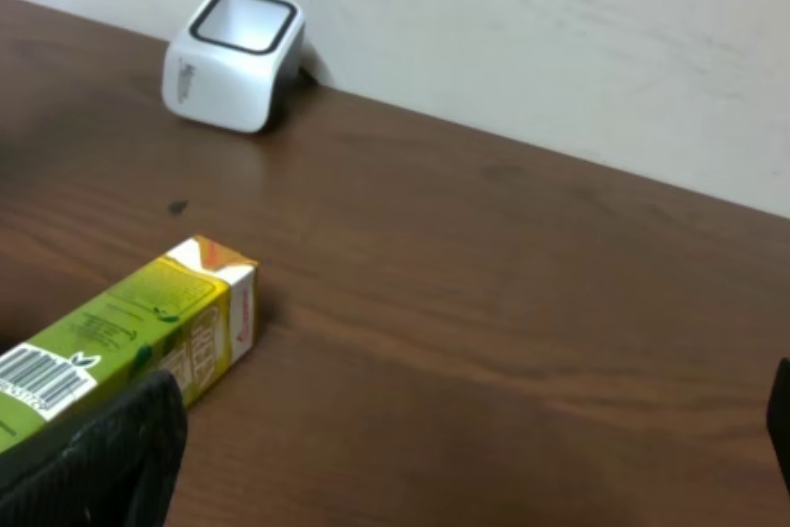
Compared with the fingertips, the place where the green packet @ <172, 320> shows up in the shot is higher.
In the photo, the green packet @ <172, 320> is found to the left of the gripper.
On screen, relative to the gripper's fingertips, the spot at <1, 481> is lower.
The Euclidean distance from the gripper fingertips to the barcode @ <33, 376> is 0.177 m.
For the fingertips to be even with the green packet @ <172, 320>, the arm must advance 0.118 m.
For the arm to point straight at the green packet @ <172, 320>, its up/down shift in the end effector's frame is 0.067 m down.
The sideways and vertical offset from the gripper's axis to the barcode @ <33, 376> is 0.146 m left and 0.062 m down.
